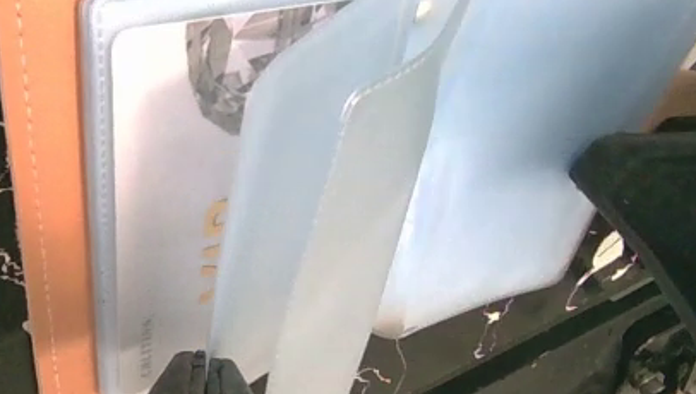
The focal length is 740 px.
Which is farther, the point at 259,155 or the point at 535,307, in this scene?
the point at 535,307

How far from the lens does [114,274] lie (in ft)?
0.47

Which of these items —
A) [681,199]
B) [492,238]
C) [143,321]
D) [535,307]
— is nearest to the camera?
[143,321]

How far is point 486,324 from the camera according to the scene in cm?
24.9

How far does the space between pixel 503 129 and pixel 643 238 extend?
0.04 meters

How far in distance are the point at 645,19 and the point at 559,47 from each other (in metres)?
0.02

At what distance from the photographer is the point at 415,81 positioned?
0.15 metres

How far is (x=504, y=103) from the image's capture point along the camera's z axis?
173mm

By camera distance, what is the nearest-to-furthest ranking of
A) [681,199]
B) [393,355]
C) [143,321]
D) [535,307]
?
[143,321], [681,199], [393,355], [535,307]

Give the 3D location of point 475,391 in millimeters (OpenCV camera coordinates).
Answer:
(47, 72, 281)

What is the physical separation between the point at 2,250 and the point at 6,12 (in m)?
0.05

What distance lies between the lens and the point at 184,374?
0.12 metres

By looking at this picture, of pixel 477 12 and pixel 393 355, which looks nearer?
pixel 477 12

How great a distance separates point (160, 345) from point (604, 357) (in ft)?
0.72

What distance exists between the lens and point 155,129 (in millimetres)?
130

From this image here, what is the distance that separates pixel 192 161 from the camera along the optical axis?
0.455ft

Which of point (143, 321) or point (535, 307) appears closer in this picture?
point (143, 321)

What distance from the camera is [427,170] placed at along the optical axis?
175 millimetres

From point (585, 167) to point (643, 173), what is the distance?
14mm

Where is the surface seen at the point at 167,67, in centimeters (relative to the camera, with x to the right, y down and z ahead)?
(-3.1, -2.2, 12.5)

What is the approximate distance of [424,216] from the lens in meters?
0.18

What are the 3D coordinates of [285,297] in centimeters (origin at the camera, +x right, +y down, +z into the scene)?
(-1.2, 1.9, 14.0)
